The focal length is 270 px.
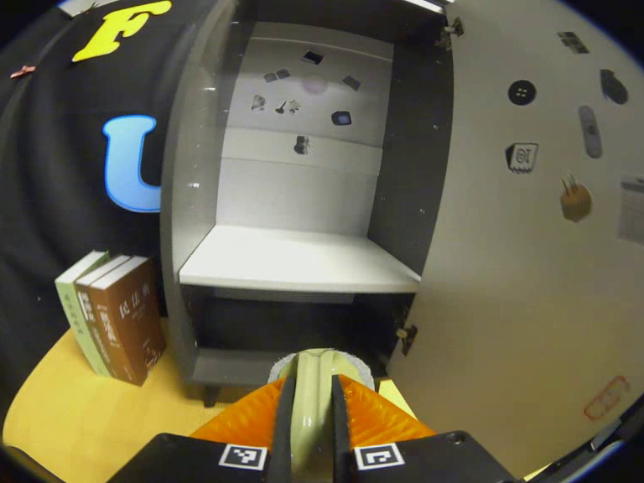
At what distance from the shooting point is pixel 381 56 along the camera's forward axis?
20.08 inches

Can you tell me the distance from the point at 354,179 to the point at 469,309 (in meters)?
0.427

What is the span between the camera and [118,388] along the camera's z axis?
1.163 feet

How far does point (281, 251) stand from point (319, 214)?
0.203 meters

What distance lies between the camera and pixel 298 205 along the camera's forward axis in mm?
601

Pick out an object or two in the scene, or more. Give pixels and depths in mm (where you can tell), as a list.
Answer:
- table (69, 424)
- grey cabinet (194, 198): 358 mm

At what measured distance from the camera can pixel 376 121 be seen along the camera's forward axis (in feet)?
1.861

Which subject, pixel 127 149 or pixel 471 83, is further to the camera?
pixel 127 149

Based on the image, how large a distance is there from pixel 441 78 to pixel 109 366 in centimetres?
87.3

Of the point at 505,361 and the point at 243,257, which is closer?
the point at 505,361

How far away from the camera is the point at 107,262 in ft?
1.360

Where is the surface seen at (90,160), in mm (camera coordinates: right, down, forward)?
(-638, -268, 509)

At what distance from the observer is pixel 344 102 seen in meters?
0.540

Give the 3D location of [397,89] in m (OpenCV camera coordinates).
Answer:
(0.175, -0.391, 0.500)

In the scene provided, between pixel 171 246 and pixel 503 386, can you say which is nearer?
pixel 503 386

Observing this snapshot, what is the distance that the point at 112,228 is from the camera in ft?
1.940

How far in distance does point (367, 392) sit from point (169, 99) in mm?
818

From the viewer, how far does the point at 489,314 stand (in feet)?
0.782
